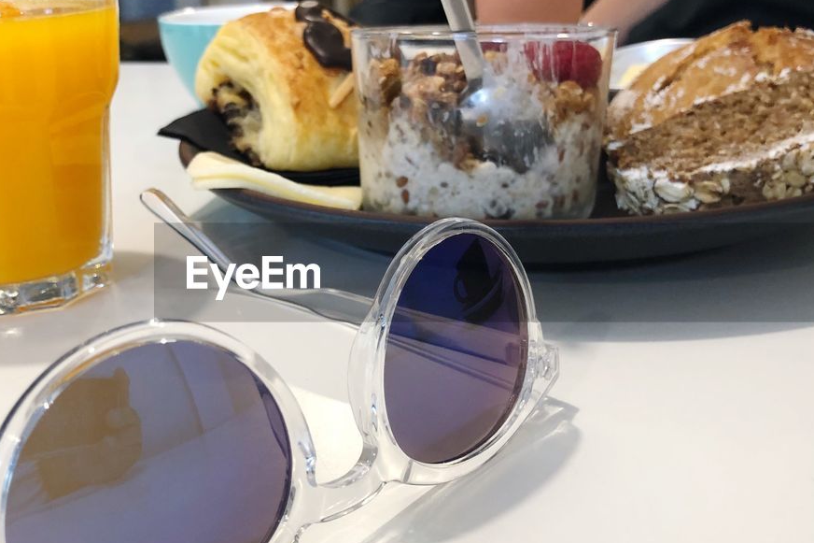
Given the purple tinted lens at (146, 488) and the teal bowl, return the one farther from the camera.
The teal bowl.

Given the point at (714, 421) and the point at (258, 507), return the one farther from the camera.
The point at (714, 421).

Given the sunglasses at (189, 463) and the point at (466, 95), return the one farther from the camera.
The point at (466, 95).

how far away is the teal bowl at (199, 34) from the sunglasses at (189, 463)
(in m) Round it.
0.29 m.

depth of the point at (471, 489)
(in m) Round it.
0.22 m.

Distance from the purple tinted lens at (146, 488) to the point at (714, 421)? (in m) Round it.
0.12 m.

